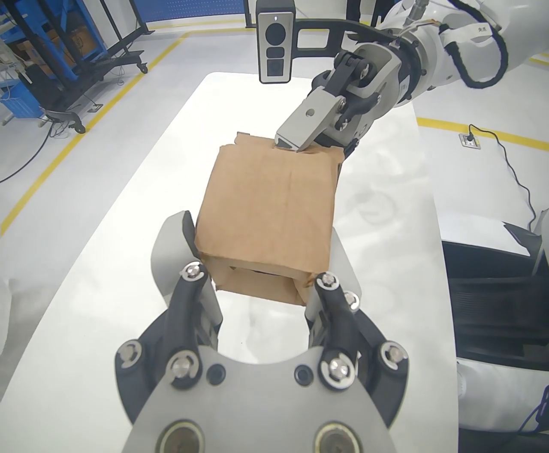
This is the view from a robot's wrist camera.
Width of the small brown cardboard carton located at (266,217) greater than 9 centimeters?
no
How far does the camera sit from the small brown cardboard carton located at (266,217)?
4.2 inches
